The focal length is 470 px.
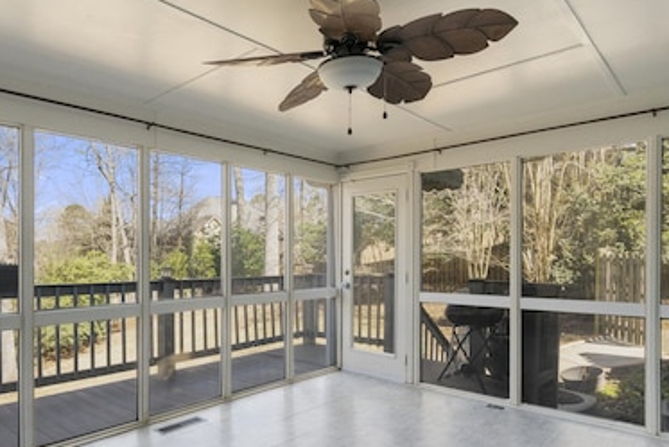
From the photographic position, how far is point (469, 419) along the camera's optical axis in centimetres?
381

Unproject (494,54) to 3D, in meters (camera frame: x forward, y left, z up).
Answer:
(2.88, -0.87, 0.93)

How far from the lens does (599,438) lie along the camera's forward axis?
352cm

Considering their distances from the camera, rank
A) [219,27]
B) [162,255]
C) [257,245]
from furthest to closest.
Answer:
[257,245]
[162,255]
[219,27]

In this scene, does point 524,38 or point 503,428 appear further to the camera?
point 503,428

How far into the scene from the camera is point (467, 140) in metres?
4.54

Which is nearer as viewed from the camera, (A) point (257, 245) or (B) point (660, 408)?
(B) point (660, 408)

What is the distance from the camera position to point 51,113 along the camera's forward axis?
2969 mm

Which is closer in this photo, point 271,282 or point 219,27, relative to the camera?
point 219,27

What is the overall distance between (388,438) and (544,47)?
8.65 feet

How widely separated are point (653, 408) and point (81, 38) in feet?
14.7

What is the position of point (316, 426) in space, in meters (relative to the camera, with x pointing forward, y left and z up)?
(3.49, 0.16, -1.57)

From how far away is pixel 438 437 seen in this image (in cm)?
339

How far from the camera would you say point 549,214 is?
165 inches

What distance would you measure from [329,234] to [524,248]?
1.99 m

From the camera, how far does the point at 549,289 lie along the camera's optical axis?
13.5 feet

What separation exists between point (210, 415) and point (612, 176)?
365 centimetres

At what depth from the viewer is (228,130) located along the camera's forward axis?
4.09m

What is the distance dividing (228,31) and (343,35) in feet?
2.57

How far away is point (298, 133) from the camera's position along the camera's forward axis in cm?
446

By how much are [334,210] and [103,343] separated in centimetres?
283

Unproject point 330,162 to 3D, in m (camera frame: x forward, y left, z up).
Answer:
(5.28, 0.08, 0.65)

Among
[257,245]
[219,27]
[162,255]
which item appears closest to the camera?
[219,27]
